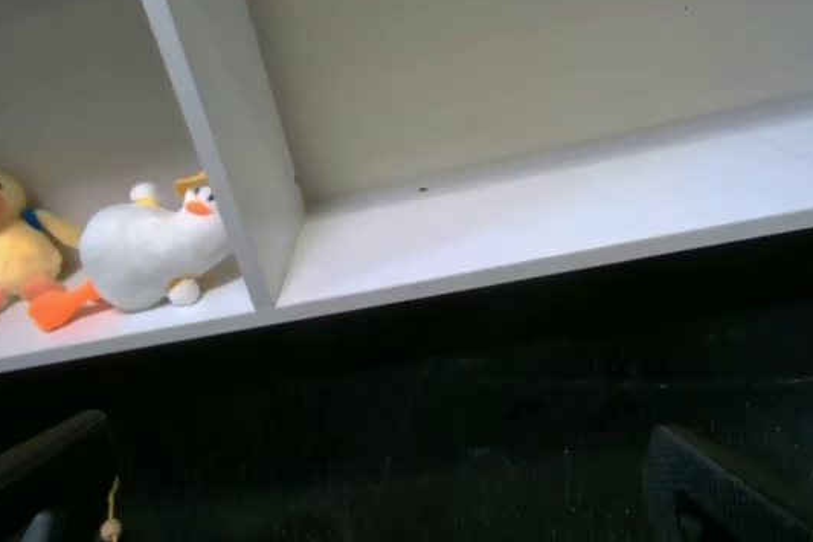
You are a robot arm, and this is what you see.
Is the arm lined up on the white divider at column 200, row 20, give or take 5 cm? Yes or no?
No
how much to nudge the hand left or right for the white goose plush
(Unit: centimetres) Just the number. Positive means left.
+14
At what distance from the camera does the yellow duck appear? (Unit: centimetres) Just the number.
42
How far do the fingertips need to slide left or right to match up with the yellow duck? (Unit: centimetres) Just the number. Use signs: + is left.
+30
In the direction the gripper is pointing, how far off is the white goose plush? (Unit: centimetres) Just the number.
22
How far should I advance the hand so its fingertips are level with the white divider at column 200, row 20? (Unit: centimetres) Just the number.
24
